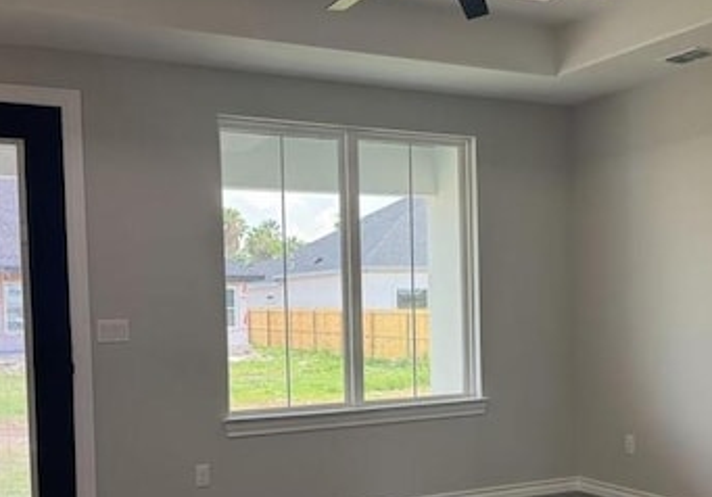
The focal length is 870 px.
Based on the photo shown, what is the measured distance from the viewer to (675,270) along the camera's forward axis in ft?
16.7

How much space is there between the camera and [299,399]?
5.07 m

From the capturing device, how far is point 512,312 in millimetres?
5663

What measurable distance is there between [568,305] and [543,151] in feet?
3.49

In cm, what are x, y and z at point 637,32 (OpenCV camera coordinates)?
(147, -112, 452)

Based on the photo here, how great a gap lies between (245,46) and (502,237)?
2148 mm

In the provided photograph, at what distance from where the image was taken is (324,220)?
5.20 metres

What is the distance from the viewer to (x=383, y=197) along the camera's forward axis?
5425mm

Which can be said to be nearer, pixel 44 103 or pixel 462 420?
pixel 44 103

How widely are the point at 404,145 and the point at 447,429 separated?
71.4 inches

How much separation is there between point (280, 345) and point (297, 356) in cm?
13

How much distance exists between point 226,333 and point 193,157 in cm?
98

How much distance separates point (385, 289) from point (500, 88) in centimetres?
142

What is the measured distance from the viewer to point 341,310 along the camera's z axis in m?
5.21

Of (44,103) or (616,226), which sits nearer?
(44,103)

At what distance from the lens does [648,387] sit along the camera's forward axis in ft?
17.3

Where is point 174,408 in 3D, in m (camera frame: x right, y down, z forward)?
(-0.97, 0.86, 4.68)

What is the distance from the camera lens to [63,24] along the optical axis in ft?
13.4

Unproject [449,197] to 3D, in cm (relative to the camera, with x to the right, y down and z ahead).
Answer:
(61, -33, 564)

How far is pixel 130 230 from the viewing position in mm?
4635
